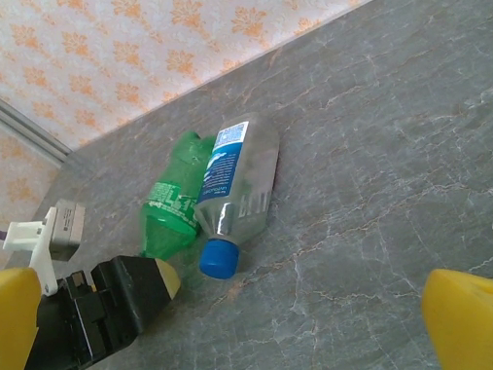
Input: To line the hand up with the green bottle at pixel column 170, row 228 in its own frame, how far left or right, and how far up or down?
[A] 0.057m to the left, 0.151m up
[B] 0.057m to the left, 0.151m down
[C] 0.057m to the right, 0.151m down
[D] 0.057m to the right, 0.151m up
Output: [B]
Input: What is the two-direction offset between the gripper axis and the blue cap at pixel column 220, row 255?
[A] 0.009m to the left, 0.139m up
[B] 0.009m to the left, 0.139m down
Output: [B]
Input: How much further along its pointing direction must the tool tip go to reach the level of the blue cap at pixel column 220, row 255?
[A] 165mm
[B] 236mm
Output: [A]
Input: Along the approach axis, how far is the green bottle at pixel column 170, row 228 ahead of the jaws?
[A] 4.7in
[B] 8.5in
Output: [B]
